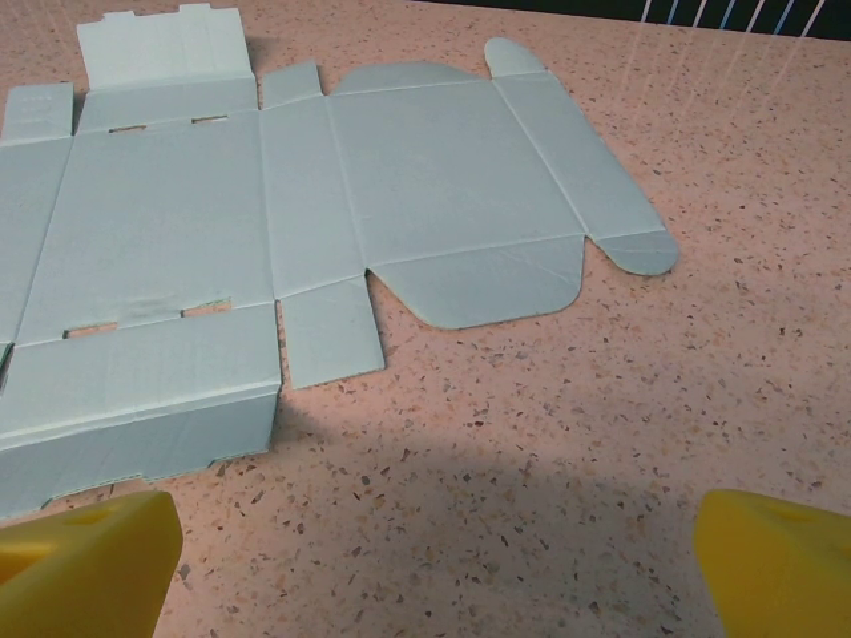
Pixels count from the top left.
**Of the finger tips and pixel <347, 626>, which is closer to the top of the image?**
The finger tips

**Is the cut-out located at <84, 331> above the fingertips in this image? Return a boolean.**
True

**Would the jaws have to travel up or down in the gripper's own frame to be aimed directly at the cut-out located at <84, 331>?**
Down

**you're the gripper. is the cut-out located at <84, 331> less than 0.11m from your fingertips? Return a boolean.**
False

